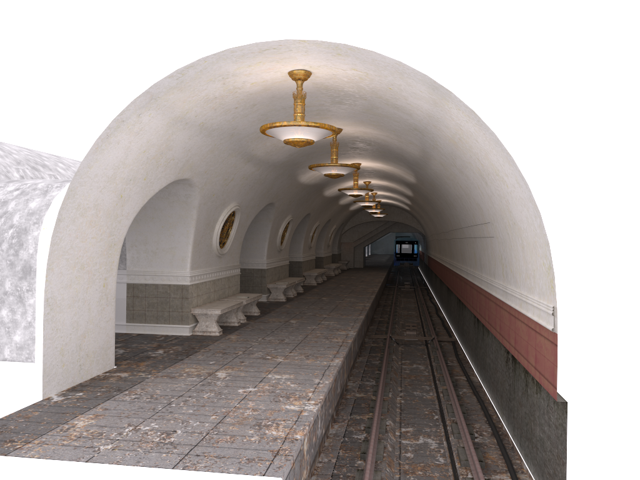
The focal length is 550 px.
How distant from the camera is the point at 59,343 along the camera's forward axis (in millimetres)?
6659

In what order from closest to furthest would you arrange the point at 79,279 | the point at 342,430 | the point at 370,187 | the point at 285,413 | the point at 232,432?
the point at 232,432 < the point at 285,413 < the point at 79,279 < the point at 342,430 < the point at 370,187

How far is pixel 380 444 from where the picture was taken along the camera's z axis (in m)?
7.64

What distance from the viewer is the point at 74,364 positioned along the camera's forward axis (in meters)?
6.96

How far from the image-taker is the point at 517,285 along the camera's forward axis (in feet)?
24.3

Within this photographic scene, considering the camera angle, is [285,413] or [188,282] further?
[188,282]

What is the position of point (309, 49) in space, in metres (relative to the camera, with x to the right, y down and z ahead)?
(-0.12, -2.13, 6.19)

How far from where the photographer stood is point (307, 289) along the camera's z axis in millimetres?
20553

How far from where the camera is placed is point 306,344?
9.92 meters

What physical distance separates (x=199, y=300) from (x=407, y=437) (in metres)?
4.96

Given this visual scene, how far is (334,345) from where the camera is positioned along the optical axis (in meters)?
9.84

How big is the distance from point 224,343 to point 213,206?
2.78 metres

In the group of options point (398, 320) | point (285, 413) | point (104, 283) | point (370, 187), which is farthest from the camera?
point (370, 187)

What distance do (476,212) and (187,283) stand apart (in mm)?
5530

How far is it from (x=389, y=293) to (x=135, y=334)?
20.8m

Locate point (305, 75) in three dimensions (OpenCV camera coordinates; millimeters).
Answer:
(-186, -2084, 7015)

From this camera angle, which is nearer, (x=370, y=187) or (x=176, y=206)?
(x=176, y=206)

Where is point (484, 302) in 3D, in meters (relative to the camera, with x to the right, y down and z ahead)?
(3.12, 1.20, 10.54)

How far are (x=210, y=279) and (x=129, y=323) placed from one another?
1850 millimetres

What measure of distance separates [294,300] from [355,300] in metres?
1.90

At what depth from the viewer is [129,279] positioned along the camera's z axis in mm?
10823

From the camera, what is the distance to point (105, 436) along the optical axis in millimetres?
5208
